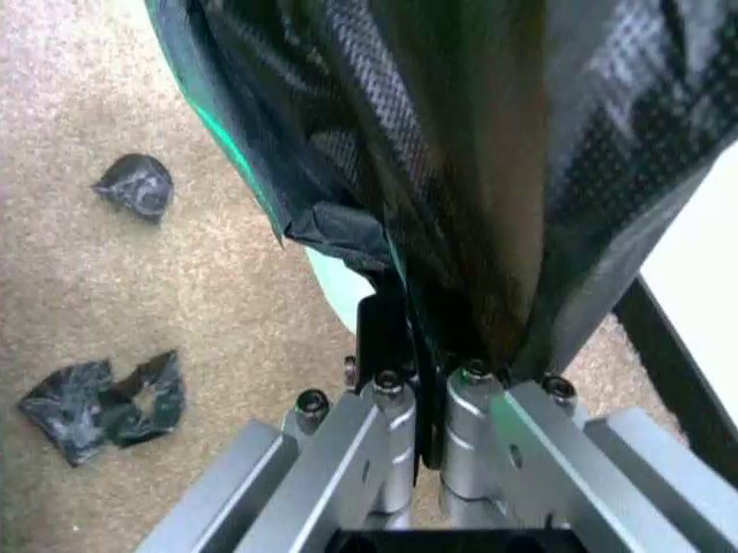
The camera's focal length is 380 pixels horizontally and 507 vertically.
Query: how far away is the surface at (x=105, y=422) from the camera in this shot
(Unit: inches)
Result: Approximately 11.1 inches
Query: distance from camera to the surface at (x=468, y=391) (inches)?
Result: Approximately 3.6 inches
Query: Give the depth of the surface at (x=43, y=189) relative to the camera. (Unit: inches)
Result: Approximately 13.3 inches
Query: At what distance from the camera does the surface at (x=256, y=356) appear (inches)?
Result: Approximately 13.2 inches
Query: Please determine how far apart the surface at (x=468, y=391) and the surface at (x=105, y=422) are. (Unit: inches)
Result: Approximately 11.8 inches
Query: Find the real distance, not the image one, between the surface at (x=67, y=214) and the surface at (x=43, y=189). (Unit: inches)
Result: Approximately 1.2 inches
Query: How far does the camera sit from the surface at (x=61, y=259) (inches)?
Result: Approximately 12.6 inches
